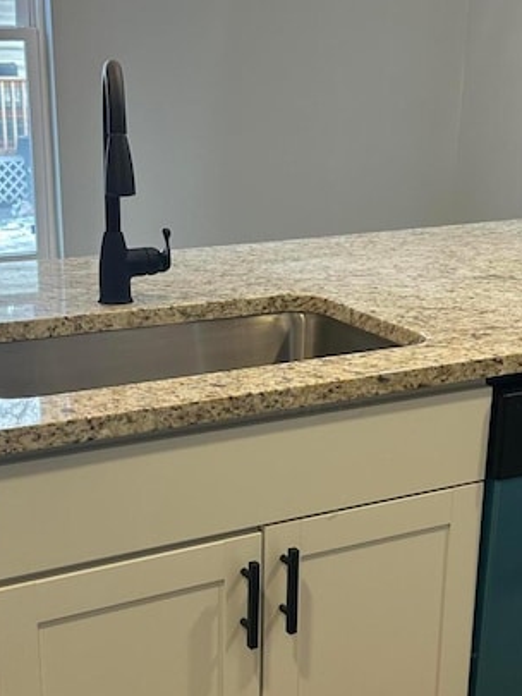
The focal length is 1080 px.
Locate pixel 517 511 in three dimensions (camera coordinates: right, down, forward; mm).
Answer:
(405, 258, 1698)

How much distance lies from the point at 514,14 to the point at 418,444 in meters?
3.22

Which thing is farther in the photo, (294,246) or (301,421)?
(294,246)

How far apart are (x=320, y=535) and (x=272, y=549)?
0.26 feet

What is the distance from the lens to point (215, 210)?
4297 millimetres

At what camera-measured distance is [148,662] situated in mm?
1460

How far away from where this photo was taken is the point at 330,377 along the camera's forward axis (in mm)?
1476

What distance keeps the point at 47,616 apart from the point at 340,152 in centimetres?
341

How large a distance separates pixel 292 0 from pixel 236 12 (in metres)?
0.25

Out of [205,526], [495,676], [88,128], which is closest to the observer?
[205,526]

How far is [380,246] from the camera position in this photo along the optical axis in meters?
2.45

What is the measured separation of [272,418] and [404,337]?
1.15ft

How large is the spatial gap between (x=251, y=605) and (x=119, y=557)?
0.72 feet

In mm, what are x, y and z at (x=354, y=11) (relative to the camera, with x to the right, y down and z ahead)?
(373, -1337, 4382)

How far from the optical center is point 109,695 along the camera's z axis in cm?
144

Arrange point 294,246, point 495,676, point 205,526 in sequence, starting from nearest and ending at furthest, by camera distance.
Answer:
point 205,526
point 495,676
point 294,246

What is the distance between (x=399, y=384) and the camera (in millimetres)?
1513

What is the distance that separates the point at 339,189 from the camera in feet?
14.9

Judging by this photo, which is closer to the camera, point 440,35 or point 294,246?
point 294,246

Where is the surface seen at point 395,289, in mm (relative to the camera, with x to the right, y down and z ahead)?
(248, -106, 2001)

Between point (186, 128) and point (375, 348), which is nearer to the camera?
point (375, 348)

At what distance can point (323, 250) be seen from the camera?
240 cm

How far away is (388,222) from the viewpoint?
4.73 metres
